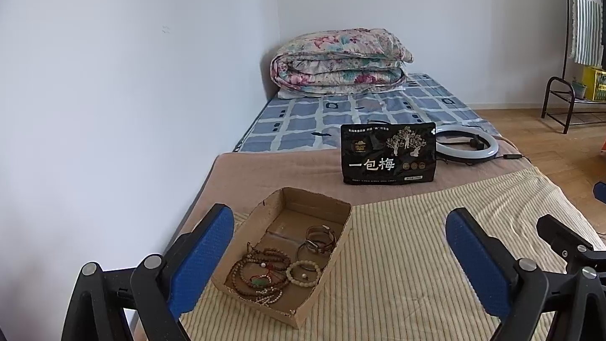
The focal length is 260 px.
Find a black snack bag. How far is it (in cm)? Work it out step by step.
Location: (387, 154)
Opposite edges: (341, 153), (436, 153)
Apparent size = 436 - 341 = 95 px
True size ≈ 23.7 cm
Distance = focal length × true size / apparent size = 260 × 23.7 / 95 = 64.9 cm
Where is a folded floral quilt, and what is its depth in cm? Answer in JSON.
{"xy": [340, 65], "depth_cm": 131.7}
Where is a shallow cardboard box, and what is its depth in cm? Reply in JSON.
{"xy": [325, 206], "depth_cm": 51.8}
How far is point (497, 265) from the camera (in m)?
0.069
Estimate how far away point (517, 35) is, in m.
1.653
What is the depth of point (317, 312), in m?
0.339
